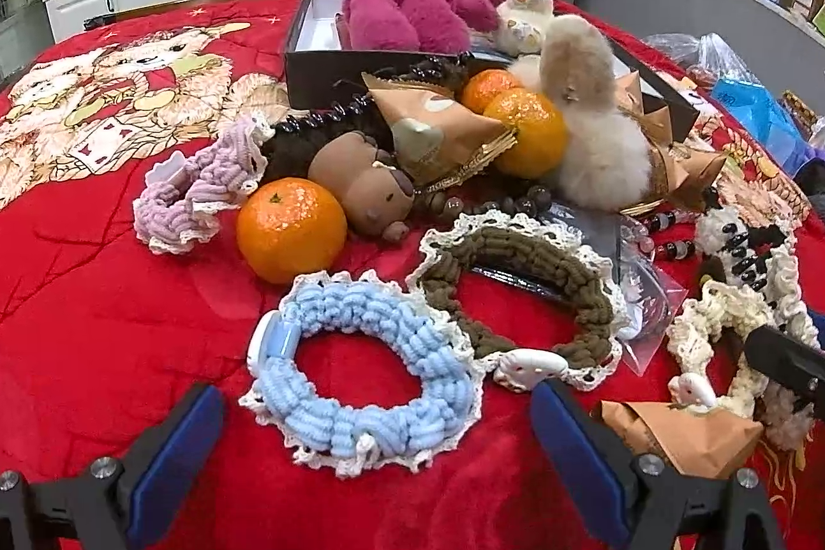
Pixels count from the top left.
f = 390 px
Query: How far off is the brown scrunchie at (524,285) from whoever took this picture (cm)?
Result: 14.0 centimetres
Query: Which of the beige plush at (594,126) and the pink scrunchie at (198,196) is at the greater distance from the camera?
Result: the beige plush
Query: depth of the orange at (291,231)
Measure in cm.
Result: 12.5 centimetres
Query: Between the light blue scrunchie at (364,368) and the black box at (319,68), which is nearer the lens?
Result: the light blue scrunchie
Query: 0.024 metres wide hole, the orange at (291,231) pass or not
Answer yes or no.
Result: no
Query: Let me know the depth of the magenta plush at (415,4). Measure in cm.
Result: 21.8 centimetres
